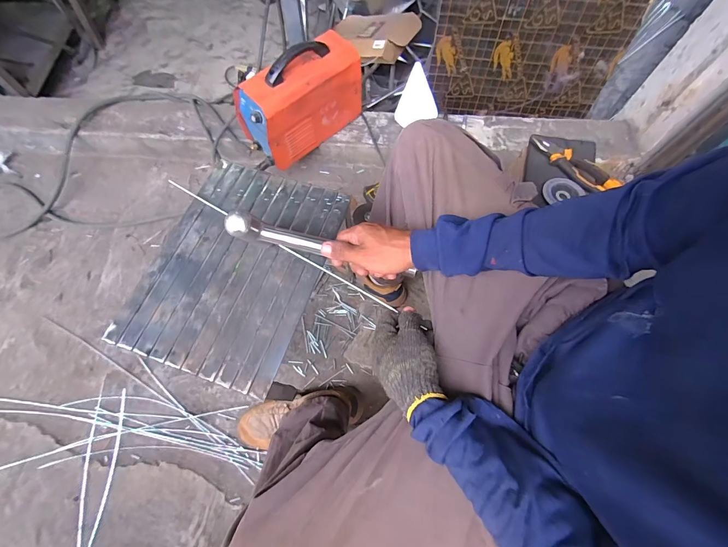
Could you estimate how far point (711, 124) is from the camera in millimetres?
788

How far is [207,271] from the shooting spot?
1.635ft

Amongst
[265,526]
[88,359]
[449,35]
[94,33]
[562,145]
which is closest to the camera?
[265,526]

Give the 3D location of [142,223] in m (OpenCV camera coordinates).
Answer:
(-0.678, -0.153, 0.980)

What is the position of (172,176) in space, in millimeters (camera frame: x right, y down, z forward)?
(-623, -314, 1042)

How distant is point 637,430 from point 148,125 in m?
1.290

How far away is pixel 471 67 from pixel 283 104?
60.9 centimetres

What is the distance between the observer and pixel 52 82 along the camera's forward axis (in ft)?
4.927

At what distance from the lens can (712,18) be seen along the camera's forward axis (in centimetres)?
76.0

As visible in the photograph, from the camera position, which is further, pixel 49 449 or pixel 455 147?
pixel 49 449

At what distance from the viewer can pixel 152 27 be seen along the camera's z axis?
1742mm

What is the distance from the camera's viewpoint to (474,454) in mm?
305

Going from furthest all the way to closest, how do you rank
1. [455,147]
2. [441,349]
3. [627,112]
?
[627,112], [455,147], [441,349]

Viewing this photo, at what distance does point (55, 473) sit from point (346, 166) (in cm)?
108.0

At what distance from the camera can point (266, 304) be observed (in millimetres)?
476

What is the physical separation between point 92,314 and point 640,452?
44.12 inches

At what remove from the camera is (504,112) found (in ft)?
3.557

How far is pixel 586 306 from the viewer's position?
0.400 meters

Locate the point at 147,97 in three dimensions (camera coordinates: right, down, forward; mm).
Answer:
(-699, -570, 1036)

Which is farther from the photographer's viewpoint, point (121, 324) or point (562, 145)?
point (562, 145)

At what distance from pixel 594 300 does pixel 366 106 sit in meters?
1.156

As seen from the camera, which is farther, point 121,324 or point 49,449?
point 49,449

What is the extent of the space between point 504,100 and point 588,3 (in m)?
0.287
